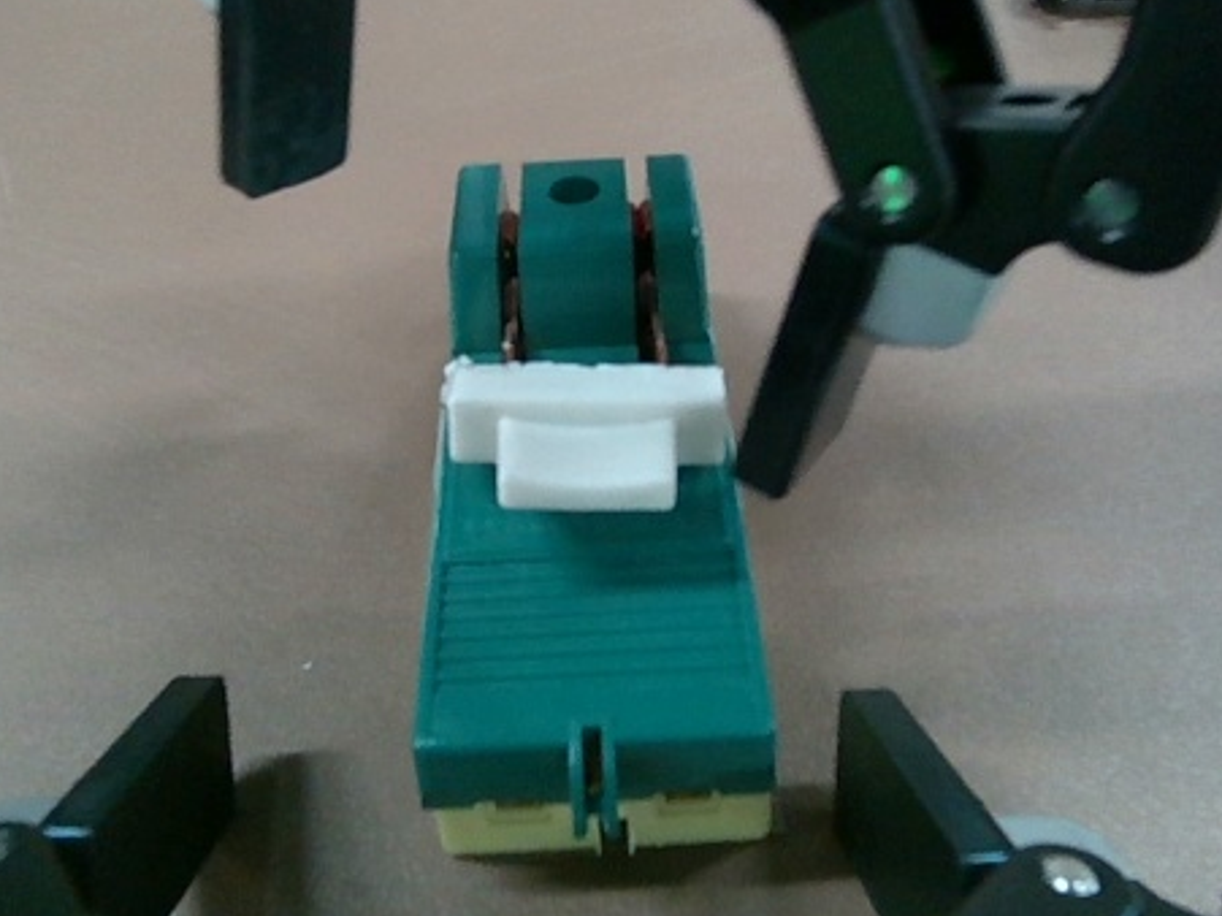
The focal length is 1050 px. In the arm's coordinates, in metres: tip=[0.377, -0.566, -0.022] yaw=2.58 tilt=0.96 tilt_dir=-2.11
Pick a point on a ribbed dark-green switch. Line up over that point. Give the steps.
Ribbed dark-green switch: at (589, 551)
Spot straight below the gripper: (535, 742)
Error right in the picture ≈ 0.010 m
Error up in the picture ≈ 0.004 m
Picture right, in the arm's axes = (cos(yaw), sin(yaw)) = (cos(2.58), sin(2.58)) = (-0.846, 0.533)
Picture up, in the arm's axes = (-sin(yaw), cos(yaw)) = (-0.533, -0.846)
Move = error right × picture right + error up × picture up = 0.010 × (-0.846, 0.533) + 0.004 × (-0.533, -0.846) = (-0.011, 0.002) m
Goal = tip + move = (0.377, -0.566) + (-0.011, 0.002) = (0.366, -0.564) m
Length of the move = √((-0.011)² + 0.002²) = 0.011 m
Already lined up (within 0.02 m)? 0.011 < 0.02, so yes
